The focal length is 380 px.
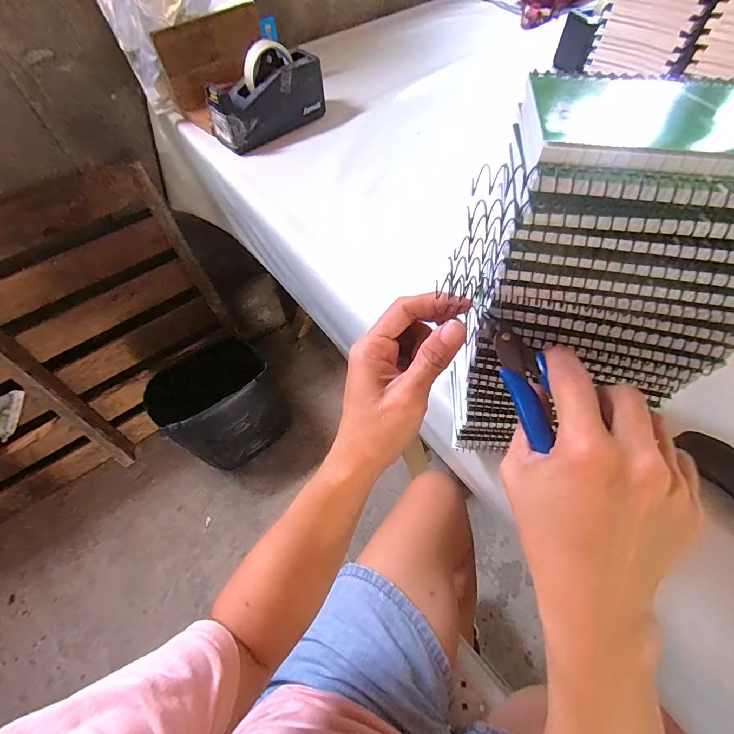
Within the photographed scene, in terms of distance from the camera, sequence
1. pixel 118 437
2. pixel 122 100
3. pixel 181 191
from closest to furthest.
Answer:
pixel 122 100 < pixel 181 191 < pixel 118 437

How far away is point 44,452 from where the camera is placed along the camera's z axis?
42.38 inches

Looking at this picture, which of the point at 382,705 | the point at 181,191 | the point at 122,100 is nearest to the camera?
the point at 382,705

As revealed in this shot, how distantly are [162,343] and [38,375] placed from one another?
0.294 metres

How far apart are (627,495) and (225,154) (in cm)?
73.0

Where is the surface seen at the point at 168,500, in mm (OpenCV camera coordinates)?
(-595, 401, 1134)

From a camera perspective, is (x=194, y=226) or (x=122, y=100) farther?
(x=194, y=226)

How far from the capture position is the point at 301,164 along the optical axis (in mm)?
641

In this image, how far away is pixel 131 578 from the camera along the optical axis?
104.7 cm

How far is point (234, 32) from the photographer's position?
0.706 metres

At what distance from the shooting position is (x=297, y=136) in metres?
0.683

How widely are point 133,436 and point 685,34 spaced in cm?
143.7

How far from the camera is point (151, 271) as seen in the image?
1.024 metres

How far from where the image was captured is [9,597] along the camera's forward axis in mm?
1020

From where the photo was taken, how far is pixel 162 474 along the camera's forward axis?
118.1 centimetres

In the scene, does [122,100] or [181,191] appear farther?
[181,191]

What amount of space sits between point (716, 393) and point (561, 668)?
38.3 cm

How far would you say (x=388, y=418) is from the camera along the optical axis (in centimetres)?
22.5

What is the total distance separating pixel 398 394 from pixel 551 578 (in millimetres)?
117

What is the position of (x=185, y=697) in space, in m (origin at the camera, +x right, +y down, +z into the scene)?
(-0.106, 0.194, 0.222)

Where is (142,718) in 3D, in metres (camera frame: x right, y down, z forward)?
(-0.120, 0.187, 0.201)

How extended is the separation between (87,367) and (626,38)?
4.122 feet

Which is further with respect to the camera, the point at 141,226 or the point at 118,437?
the point at 118,437
